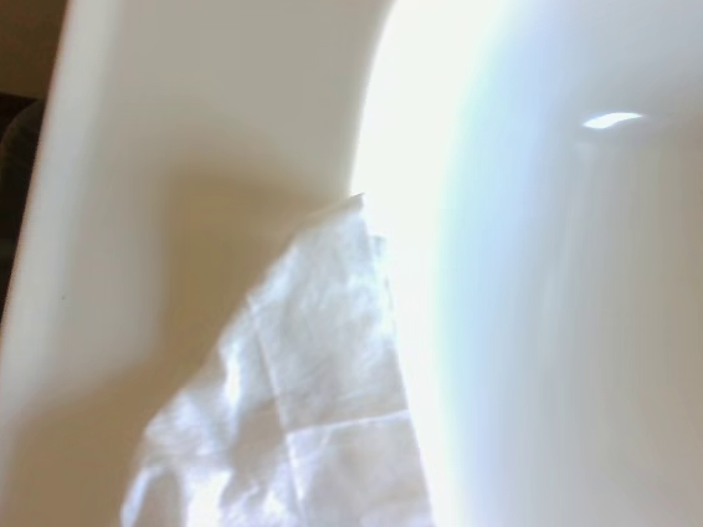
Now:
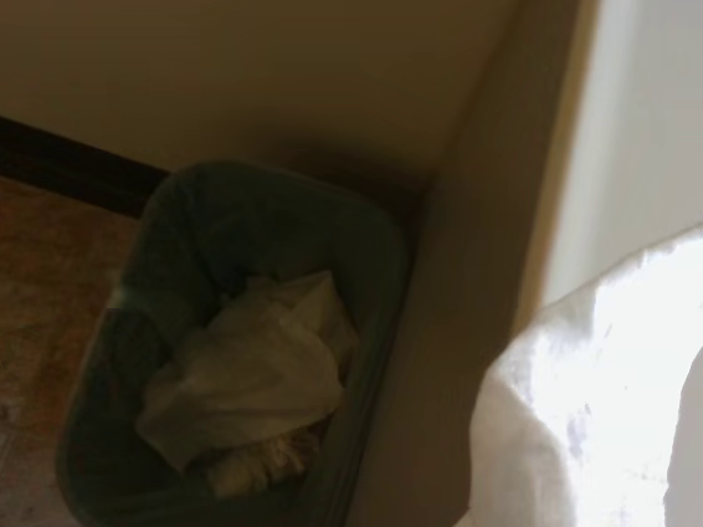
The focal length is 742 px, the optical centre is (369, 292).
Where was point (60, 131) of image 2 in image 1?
out of view
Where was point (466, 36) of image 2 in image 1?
out of view
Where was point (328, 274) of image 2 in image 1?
hidden
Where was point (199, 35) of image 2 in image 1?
out of view
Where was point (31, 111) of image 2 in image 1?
out of view
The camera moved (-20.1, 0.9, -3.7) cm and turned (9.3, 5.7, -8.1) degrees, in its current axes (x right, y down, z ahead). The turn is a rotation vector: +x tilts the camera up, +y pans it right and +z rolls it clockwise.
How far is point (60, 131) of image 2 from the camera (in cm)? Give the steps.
In image 1: out of view, so can't triangulate
Depth by eye ~ 102.6 cm
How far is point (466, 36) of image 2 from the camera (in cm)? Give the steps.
In image 1: out of view, so can't triangulate
Depth by eye ~ 58.5 cm
